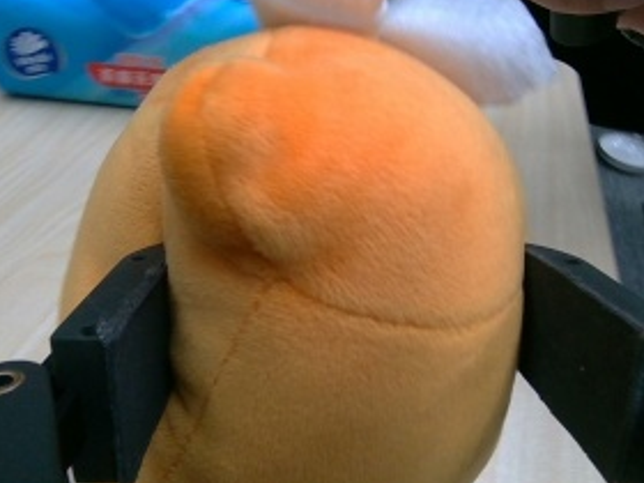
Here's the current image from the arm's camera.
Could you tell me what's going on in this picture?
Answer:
A soft, stuffed orange object sits between two black gripper jaws above a pale wood-look table, with a blue package behind it.
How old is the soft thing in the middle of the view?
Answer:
I can't tell its age from a photo.
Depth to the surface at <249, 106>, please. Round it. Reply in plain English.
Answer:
Estimated at 6 cm.
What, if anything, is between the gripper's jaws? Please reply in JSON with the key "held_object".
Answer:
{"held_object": "orange plush toy"}
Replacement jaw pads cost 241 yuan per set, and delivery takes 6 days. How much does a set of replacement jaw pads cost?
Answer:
241 yuan per set
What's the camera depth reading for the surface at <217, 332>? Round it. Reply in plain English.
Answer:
The surface at <217, 332> sits about 7 cm away.
